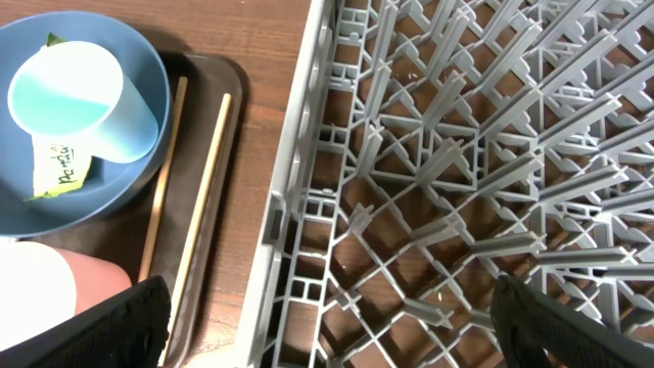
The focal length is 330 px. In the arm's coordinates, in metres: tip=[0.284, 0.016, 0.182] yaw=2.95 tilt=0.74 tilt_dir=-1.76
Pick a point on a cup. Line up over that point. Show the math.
Cup: pixel (78, 106)
Going straight down, the gripper lands at: (325, 295)
Offset right in the picture ≈ -0.199 m
Offset up in the picture ≈ 0.142 m
Picture right, in the arm's axes = (cos(yaw), sin(yaw)) = (cos(2.95), sin(2.95)) = (-0.982, 0.190)
Picture up, in the arm's axes = (-sin(yaw), cos(yaw)) = (-0.190, -0.982)
Move = offset right × picture right + offset up × picture up = -0.199 × (-0.982, 0.190) + 0.142 × (-0.190, -0.982) = (0.168, -0.177) m
Goal = tip + move = (0.284, 0.016) + (0.168, -0.177) = (0.452, -0.161) m
Length of the move = √(0.168² + (-0.177)²) = 0.244 m
Lined up before moving (within 0.02 m)? 0.244 ≥ 0.02, so no
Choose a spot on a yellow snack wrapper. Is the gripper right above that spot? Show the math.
Yellow snack wrapper: pixel (62, 164)
Going straight down, the gripper lands at: (325, 295)
Offset right in the picture ≈ -0.232 m
Offset up in the picture ≈ 0.107 m
Picture right, in the arm's axes = (cos(yaw), sin(yaw)) = (cos(2.95), sin(2.95)) = (-0.982, 0.190)
Picture up, in the arm's axes = (-sin(yaw), cos(yaw)) = (-0.190, -0.982)
Move = offset right × picture right + offset up × picture up = -0.232 × (-0.982, 0.190) + 0.107 × (-0.190, -0.982) = (0.207, -0.149) m
Goal = tip + move = (0.284, 0.016) + (0.207, -0.149) = (0.491, -0.133) m
Length of the move = √(0.207² + (-0.149)²) = 0.255 m
Lined up (within 0.02 m)? 0.255 ≥ 0.02, so no
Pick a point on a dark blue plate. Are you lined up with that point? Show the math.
Dark blue plate: pixel (39, 216)
Going straight down, the gripper lands at: (325, 295)
Offset right in the picture ≈ -0.241 m
Offset up in the picture ≈ 0.060 m
Picture right, in the arm's axes = (cos(yaw), sin(yaw)) = (cos(2.95), sin(2.95)) = (-0.982, 0.190)
Picture up, in the arm's axes = (-sin(yaw), cos(yaw)) = (-0.190, -0.982)
Move = offset right × picture right + offset up × picture up = -0.241 × (-0.982, 0.190) + 0.060 × (-0.190, -0.982) = (0.225, -0.105) m
Goal = tip + move = (0.284, 0.016) + (0.225, -0.105) = (0.509, -0.089) m
Length of the move = √(0.225² + (-0.105)²) = 0.248 m
Lined up (within 0.02 m)? 0.248 ≥ 0.02, so no
